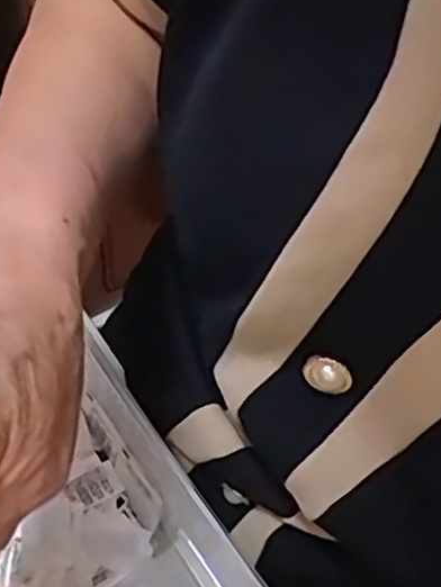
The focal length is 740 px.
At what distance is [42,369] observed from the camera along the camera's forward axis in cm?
20.0

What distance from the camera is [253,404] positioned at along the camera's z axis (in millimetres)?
293

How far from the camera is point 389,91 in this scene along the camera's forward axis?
0.720 feet

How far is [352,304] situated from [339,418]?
0.164ft

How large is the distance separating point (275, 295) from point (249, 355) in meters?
0.046

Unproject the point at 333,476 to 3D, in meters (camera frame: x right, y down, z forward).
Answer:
(0.040, 0.068, 0.276)

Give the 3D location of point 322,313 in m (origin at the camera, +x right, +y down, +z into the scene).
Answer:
(0.033, 0.007, 0.255)

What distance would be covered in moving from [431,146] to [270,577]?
0.217 metres

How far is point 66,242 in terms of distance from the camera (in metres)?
0.236

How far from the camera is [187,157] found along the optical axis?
0.996 ft

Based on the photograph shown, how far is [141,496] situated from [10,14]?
14.67 inches

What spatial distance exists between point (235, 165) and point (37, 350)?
0.129 meters

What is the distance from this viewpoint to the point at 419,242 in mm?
224

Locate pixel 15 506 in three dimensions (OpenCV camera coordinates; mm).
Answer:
(-55, 57, 190)

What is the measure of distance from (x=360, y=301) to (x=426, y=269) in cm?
2.6

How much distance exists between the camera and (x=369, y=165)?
22.4cm

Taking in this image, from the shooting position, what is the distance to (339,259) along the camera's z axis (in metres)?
0.238

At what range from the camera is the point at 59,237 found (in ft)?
0.772
